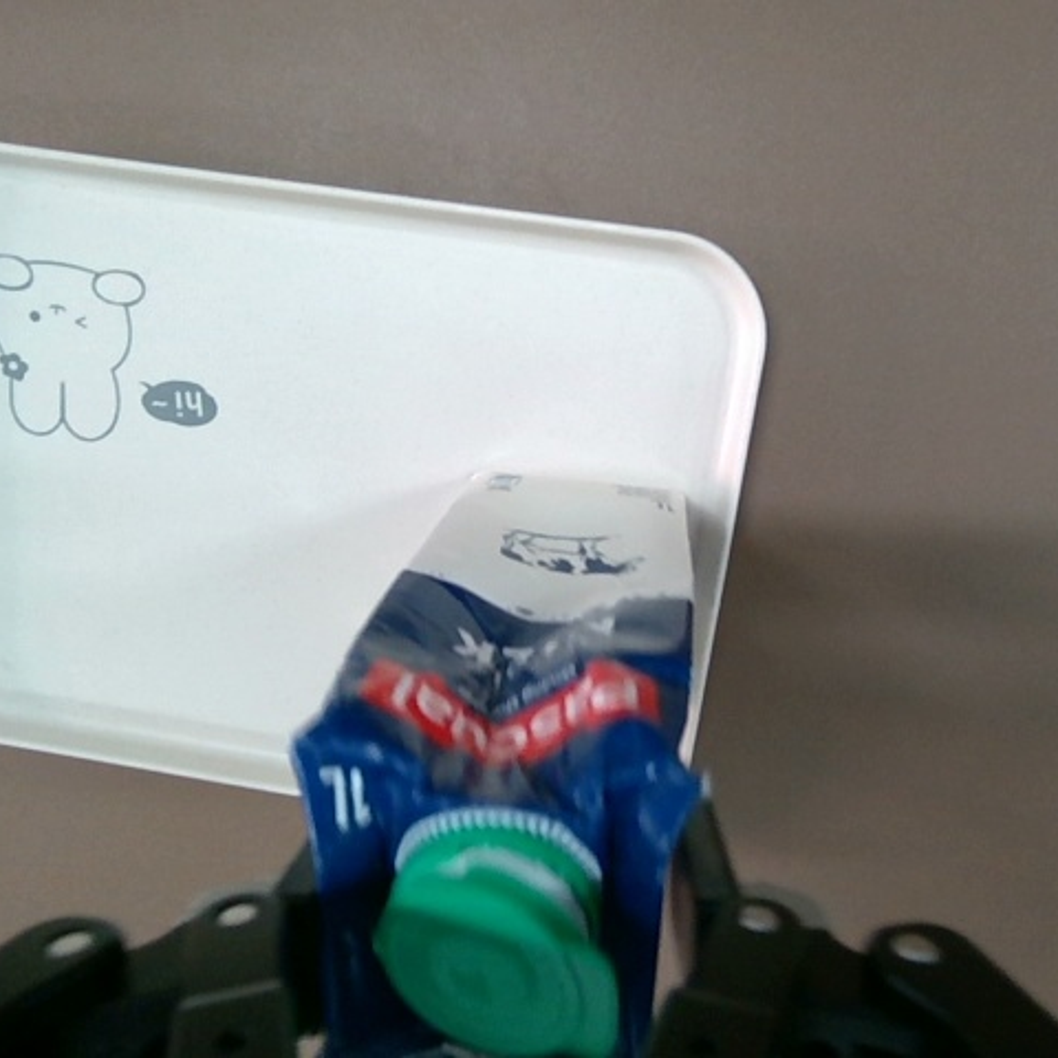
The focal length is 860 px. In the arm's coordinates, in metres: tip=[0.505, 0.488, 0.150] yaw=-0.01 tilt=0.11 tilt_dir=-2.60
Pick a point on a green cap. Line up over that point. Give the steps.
Green cap: pixel (483, 946)
Where the gripper would land: (590, 622)
Offset right in the image ≈ 0.003 m
Offset up in the image ≈ 0.019 m (measured in the arm's xy plane; from this camera angle, the point appears below the landing spot)
Image right, in the arm's axes = (cos(yaw), sin(yaw)) = (cos(-0.01), sin(-0.01)) = (1.000, -0.010)
Image up, in the arm's axes = (-sin(yaw), cos(yaw)) = (0.010, 1.000)
Move = offset right · image right + offset up · image up = 0.003 · (1.000, -0.010) + 0.019 · (0.010, 1.000) = (0.003, 0.019) m
Goal = tip + move = (0.505, 0.488) + (0.003, 0.019) = (0.508, 0.507) m
Distance to move = √(0.003² + 0.019²) = 0.019 m
Lined up before the move (within 0.02 m)? 0.019 < 0.02, so yes
